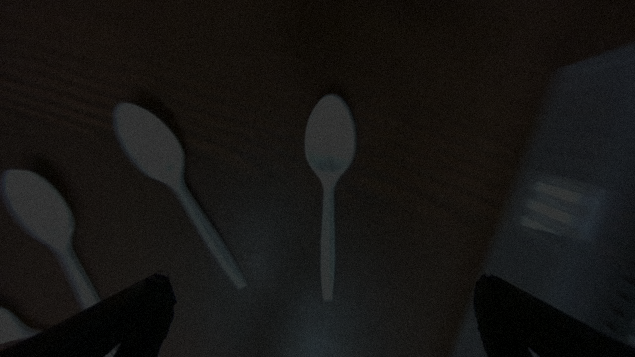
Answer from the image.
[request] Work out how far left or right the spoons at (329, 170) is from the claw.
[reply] 0.8 cm to the right
